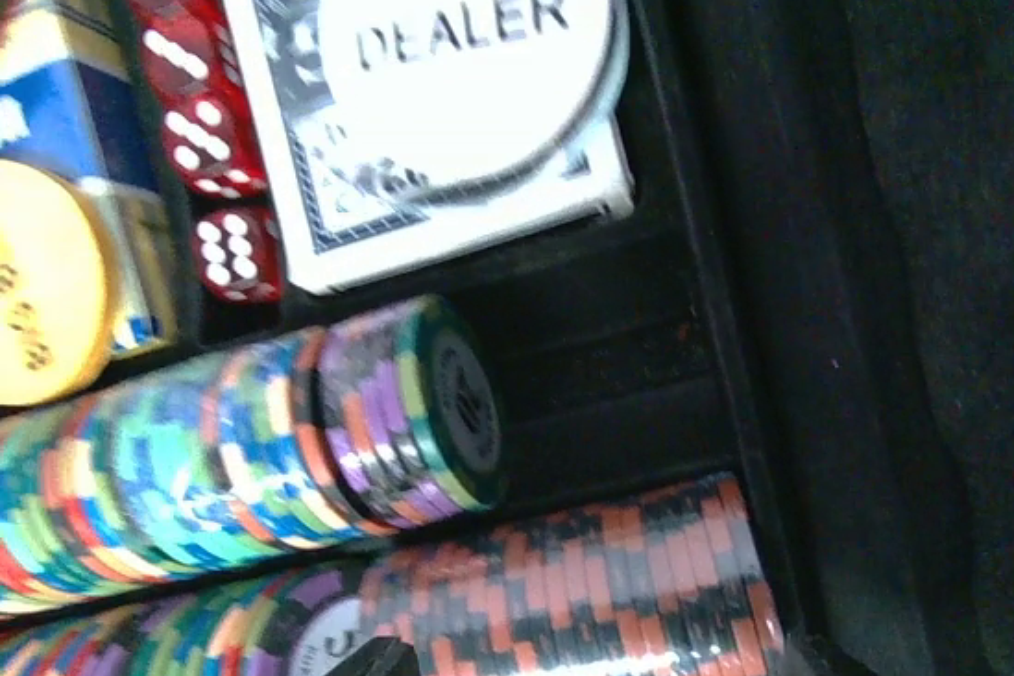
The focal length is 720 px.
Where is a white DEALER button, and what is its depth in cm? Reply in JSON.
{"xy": [462, 76], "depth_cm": 11.3}
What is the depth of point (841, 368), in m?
0.11
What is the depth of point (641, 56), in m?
0.12
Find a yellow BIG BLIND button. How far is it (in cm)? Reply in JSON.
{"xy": [56, 276], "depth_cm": 13.7}
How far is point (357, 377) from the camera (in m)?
0.12
